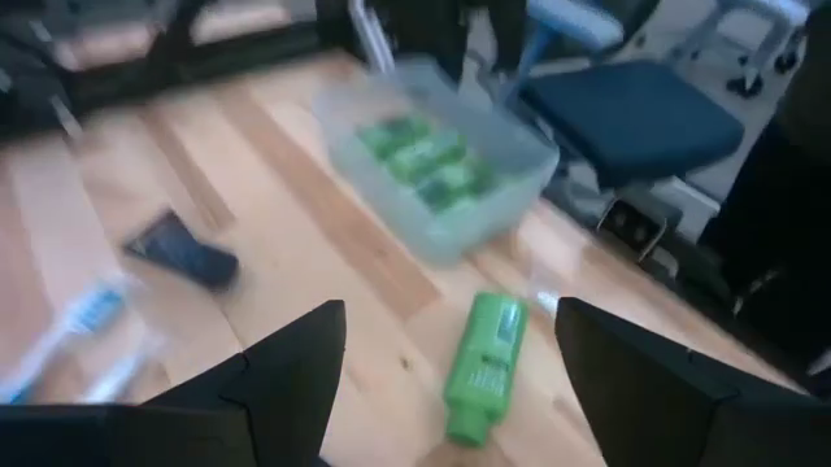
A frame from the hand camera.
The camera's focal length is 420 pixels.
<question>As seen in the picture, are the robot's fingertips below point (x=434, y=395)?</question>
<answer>No</answer>
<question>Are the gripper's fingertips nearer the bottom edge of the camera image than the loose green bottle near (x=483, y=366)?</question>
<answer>No</answer>
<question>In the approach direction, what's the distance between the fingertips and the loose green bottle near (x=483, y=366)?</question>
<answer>About 11.3 cm</answer>
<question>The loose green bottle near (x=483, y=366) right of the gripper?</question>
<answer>Yes</answer>
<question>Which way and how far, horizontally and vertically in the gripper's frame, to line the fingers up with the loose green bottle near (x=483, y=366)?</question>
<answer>2.9 cm to the right; 10.2 cm down</answer>
